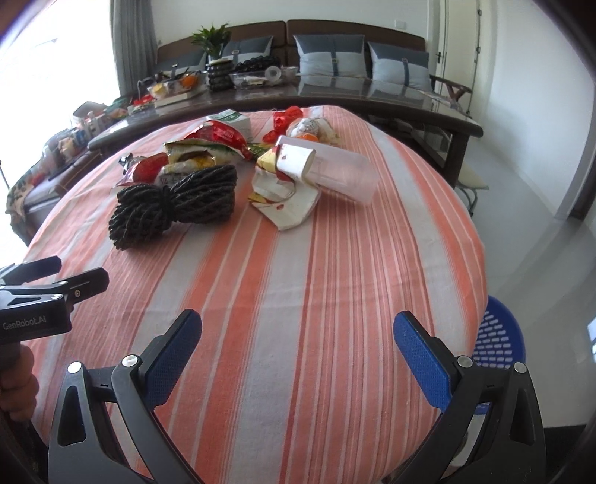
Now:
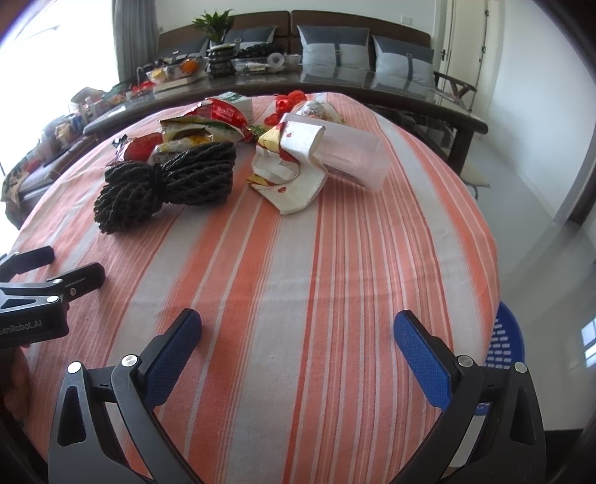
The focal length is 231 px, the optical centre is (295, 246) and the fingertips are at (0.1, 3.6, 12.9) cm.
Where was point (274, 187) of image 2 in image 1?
[272, 205]
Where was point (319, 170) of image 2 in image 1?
[312, 188]
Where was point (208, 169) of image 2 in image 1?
[212, 191]
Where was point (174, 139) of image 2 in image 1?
[179, 161]
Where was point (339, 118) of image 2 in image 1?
[333, 133]
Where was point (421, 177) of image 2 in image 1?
[411, 188]
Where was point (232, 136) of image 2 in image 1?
[233, 157]
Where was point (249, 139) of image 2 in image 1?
[249, 157]
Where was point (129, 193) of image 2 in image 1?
[141, 213]
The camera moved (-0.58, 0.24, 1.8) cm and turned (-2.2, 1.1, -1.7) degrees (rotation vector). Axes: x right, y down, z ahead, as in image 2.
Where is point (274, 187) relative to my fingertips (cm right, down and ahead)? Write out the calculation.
Match in image 1: (272, 205)
Lens distortion: small
With the camera's turn undone = (272, 205) rotated by (2.2, -1.1, 1.7) degrees = (269, 195)
Disparity in y = 195 - 187 = 8 px, too small to triangulate
Depth ≈ 18.4 cm
Right of the camera ≈ -1.8 cm
Down from the camera ≈ -4.8 cm
From the fingertips = (right, down, depth) - fingertips = (-1.8, -4.8, 18.4) - (0.1, 3.6, 12.9) = (-1.9, -8.4, 5.5) cm
Would the fingertips close on that exact spot? no
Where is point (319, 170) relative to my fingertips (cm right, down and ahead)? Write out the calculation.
Match in image 1: (312, 188)
Lens distortion: small
With the camera's turn undone = (312, 188) rotated by (2.2, -1.1, 1.7) degrees = (310, 179)
Disparity in x = 310 - 319 = -9 px, too small to triangulate
Depth ≈ 16.1 cm
Right of the camera ≈ 1.8 cm
Down from the camera ≈ -5.5 cm
From the fingertips = (right, down, depth) - fingertips = (1.8, -5.5, 16.1) - (0.1, 3.6, 12.9) = (1.7, -9.1, 3.2) cm
Would the fingertips close on that exact spot? no
